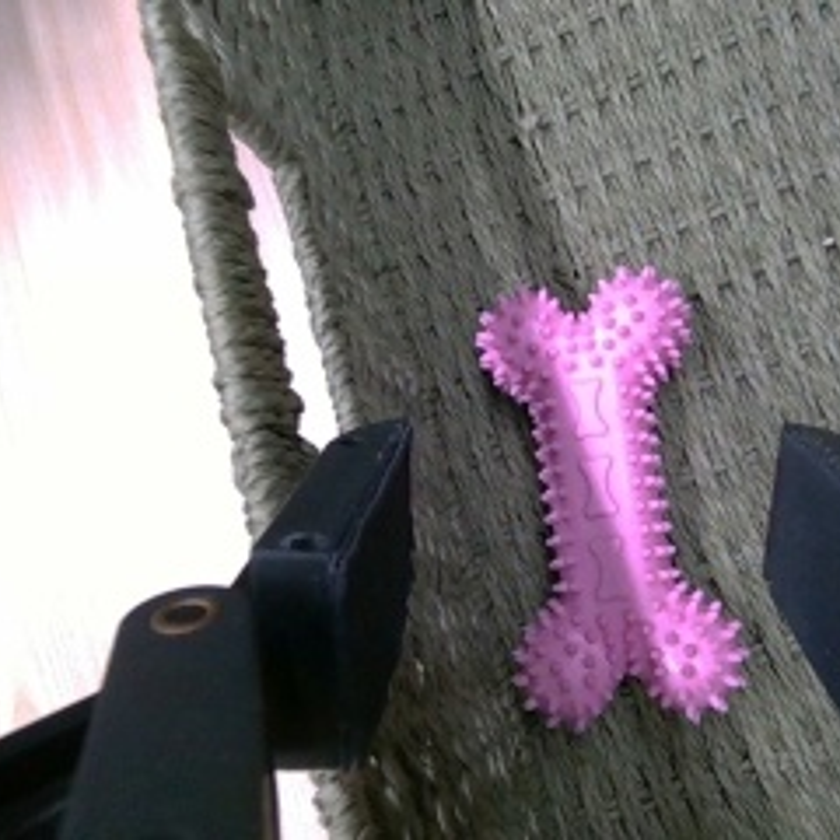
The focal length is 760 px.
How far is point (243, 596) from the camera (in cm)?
7.0
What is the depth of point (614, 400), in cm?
19.6
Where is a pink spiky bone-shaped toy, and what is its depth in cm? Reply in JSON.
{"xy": [582, 365], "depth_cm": 19.9}
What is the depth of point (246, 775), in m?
0.05
